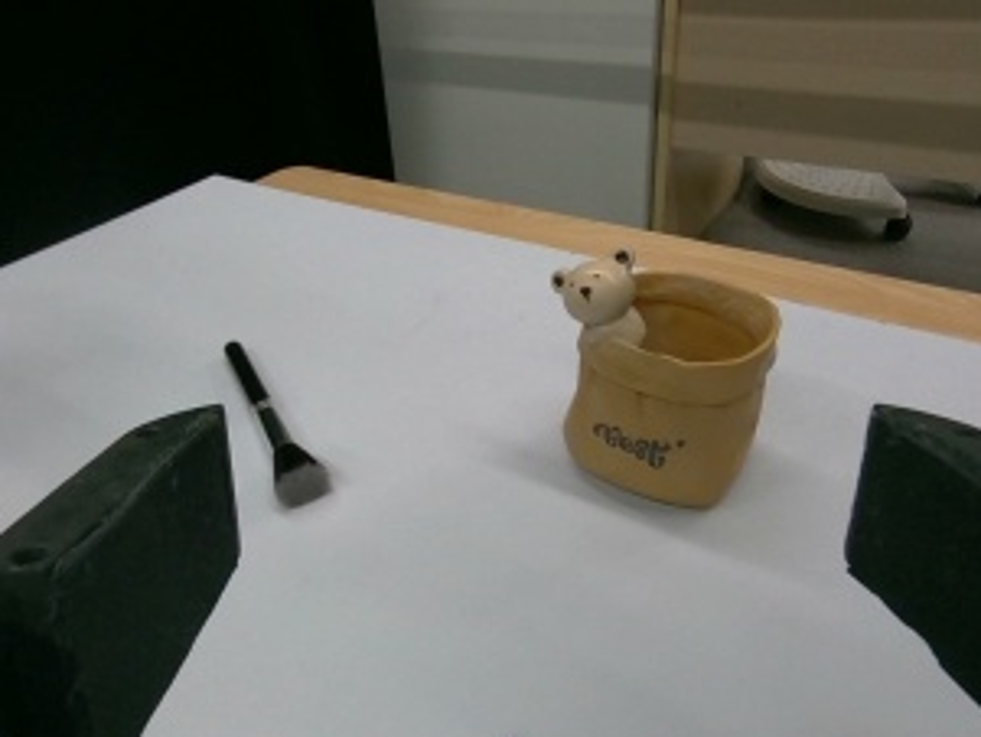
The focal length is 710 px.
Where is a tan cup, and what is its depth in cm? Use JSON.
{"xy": [669, 392], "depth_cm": 26.6}
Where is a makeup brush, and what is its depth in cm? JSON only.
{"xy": [298, 474], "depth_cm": 31.7}
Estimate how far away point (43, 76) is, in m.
1.179
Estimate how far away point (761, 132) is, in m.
1.391
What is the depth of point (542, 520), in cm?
30.4
